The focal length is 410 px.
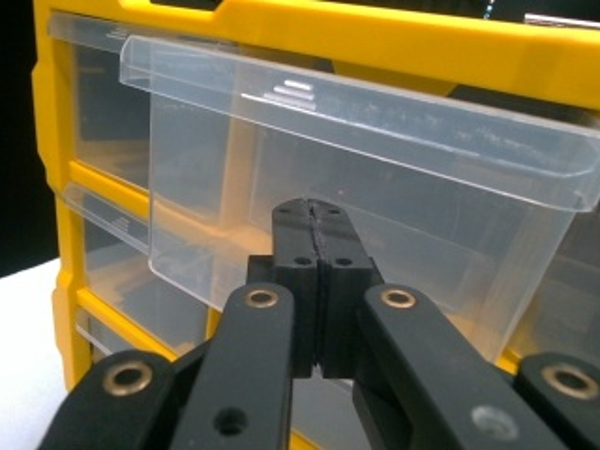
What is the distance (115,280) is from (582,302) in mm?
241

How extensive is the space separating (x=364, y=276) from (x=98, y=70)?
19.9 centimetres

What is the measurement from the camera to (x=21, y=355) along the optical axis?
1.184 feet

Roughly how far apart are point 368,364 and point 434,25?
0.098 metres

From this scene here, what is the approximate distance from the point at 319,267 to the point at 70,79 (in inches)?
8.28

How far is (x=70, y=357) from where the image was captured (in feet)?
0.974

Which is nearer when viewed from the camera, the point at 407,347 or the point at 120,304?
the point at 407,347

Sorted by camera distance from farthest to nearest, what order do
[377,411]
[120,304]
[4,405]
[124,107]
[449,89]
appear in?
[4,405] > [120,304] > [124,107] > [449,89] > [377,411]

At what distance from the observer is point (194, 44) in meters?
0.165

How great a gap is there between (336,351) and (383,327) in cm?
2.3

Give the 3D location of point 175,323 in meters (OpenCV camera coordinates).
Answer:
(-0.072, 0.057, 0.232)

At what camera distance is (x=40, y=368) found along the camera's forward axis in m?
0.353

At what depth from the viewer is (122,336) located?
25.8cm

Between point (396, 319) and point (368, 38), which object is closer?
point (396, 319)

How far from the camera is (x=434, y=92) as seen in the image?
131 millimetres

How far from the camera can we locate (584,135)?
2.98 inches

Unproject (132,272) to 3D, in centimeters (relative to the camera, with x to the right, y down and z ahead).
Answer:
(-10.3, 2.9, 24.3)

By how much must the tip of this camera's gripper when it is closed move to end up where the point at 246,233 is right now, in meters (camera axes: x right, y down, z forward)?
(-0.023, -0.003, 0.053)

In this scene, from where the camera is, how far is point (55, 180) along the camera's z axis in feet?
0.805

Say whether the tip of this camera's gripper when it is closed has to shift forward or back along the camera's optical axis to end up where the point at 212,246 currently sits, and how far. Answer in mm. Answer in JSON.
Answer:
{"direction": "forward", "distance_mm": 59}

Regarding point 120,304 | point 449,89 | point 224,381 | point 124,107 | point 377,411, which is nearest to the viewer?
point 224,381

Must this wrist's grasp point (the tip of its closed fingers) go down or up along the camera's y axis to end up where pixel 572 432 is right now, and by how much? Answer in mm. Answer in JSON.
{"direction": "down", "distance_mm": 20}

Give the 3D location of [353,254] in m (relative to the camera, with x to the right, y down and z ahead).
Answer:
(0.011, 0.006, 0.089)

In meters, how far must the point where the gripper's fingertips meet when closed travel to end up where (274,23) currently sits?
0.084

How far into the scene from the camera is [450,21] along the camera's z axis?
12.0cm

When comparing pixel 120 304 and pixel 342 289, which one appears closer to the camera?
pixel 342 289
